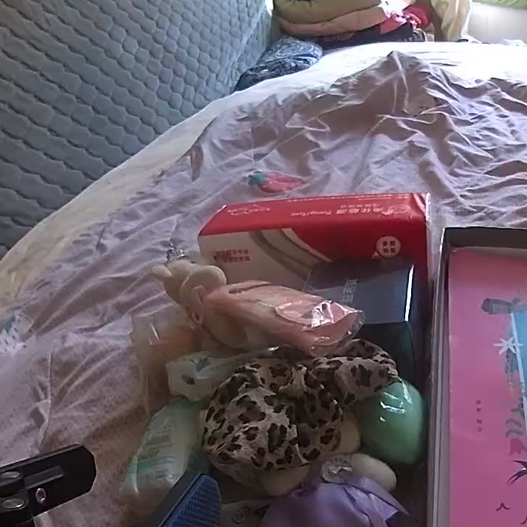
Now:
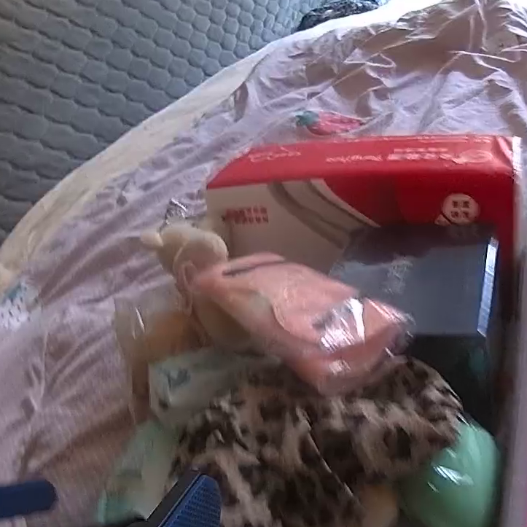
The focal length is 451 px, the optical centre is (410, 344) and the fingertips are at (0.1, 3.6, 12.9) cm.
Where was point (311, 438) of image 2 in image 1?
[311, 373]
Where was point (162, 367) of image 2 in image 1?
[183, 359]
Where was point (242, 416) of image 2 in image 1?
[260, 372]
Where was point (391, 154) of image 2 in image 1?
[338, 210]
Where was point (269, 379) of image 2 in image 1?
[272, 355]
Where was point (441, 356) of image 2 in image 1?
[381, 338]
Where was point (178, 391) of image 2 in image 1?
[203, 370]
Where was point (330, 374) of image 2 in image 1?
[317, 343]
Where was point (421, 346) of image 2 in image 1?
[368, 331]
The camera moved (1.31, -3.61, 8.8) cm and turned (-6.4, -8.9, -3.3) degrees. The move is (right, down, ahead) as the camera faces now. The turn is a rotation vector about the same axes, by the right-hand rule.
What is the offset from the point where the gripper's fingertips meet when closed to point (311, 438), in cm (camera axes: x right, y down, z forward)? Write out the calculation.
Same point in image 1: (311, 373)
Lens distortion: small
Without the rotation = (311, 373) rotated by (6.4, 8.9, 3.3) degrees = (383, 319)
Parallax in y = 319 - 438 = -119 px
Pixels from centre = 319 - 344 = -25 px
Depth = (focal length × move down - pixels from centre × move ahead) / parallax = (451 × (-3.61) - (-25) × 8.8) / (-119) = (-1628.11 - (-220)) / (-119) = -1408.11 / (-119) = 11.8 cm
Right of the camera = (x - centre x) × depth / focal length = (311 - 410) × 11.8 / 451 = -2.6 cm
Down from the camera = (y - centre y) × depth / focal length = (438 - 344) × 11.8 / 451 = 2.5 cm
Offset = (right, down, depth) - fingertips = (-2.6, 2.5, 11.8) - (0.1, 3.6, 12.9) = (-2.7, -1.1, -1.1) cm
Between the fingers? maybe
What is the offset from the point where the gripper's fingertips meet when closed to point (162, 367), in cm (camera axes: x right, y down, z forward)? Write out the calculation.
Same point in image 1: (183, 359)
Lens distortion: large, but it mostly cancels out here
Without the rotation = (183, 359) rotated by (6.4, 8.9, 3.3) degrees = (265, 299)
Parallax in x = 265 - 162 = 103 px
Pixels from centre = 265 - 410 = -145 px
Depth = (focal length × move right - pixels from centre × move ahead) / parallax = (451 × 1.31 - (-145) × 8.8) / 103 = (590.81 - (-1276)) / 103 = 1866.81 / 103 = 18.1 cm
Right of the camera ≈ -11.1 cm
Down from the camera ≈ 1.0 cm
Offset = (right, down, depth) - fingertips = (-11.1, 1.0, 18.1) - (0.1, 3.6, 12.9) = (-11.2, -2.6, 5.2) cm
Between the fingers? no
